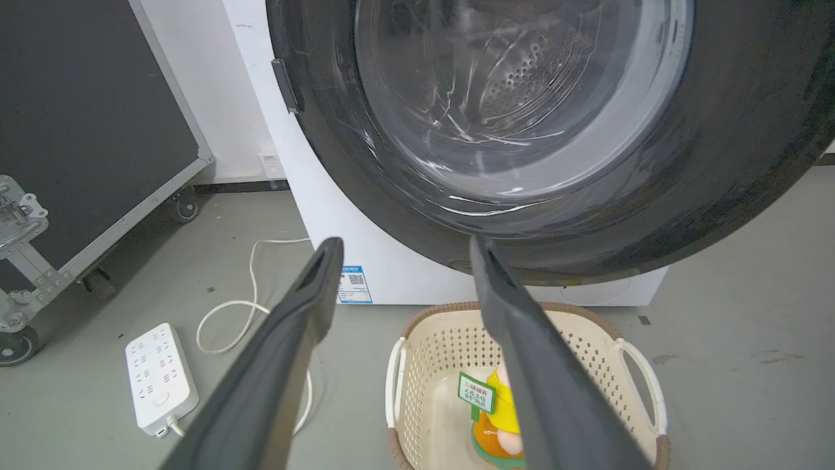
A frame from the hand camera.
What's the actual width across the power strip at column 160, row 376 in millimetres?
122 mm.
